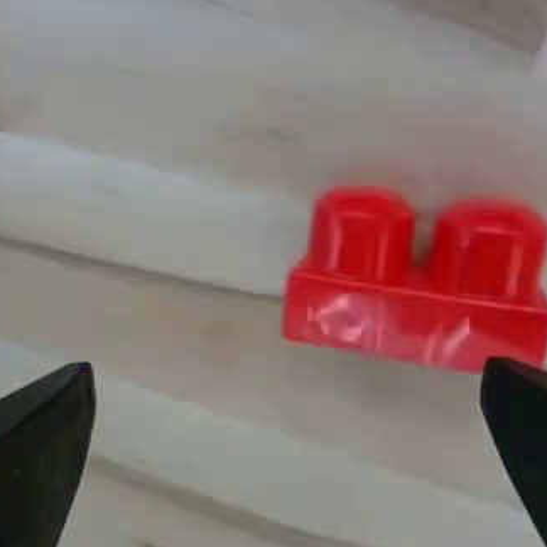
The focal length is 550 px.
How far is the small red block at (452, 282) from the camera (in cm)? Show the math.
Actual span ≈ 6.2 cm
Edges: (295, 268), (544, 291)
Span in pixels = √((544 - 295)² + (291 - 268)²) = 250 px
Distance = focal length × actual span / span in pixels = 550 × 6.2 / 250 = 13.6 cm
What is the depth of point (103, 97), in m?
0.17
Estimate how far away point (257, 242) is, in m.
0.17
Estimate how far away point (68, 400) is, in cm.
9.2
